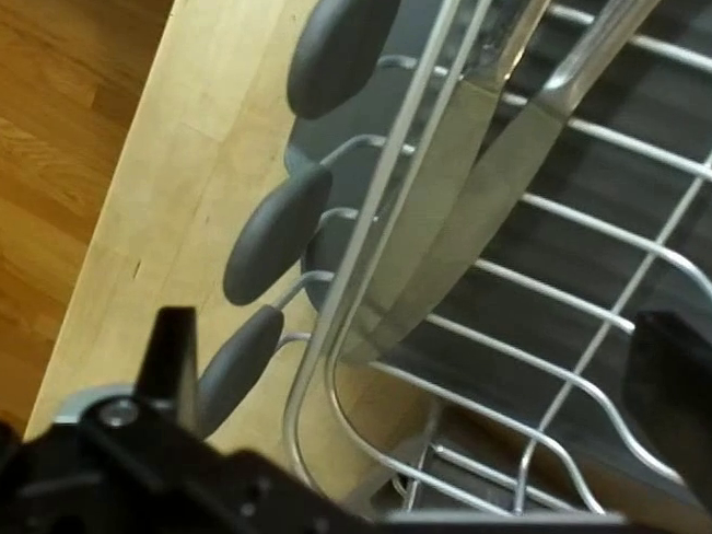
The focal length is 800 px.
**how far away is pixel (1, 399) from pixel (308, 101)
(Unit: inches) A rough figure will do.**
75 in

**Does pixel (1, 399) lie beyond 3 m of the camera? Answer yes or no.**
no

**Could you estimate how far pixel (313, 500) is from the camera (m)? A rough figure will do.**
0.09 m

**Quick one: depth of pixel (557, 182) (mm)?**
310 mm

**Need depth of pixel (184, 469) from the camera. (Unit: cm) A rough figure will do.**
9 cm

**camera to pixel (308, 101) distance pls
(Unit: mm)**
200 mm

